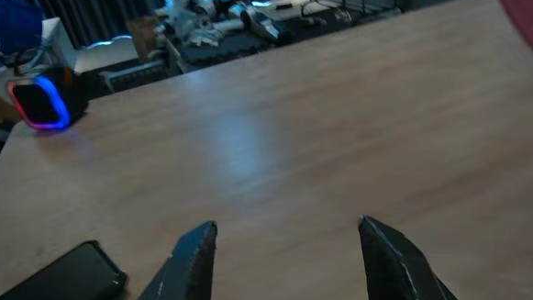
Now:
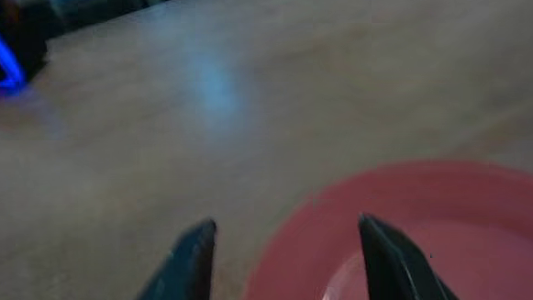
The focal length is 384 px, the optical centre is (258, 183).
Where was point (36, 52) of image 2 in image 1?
[81, 107]
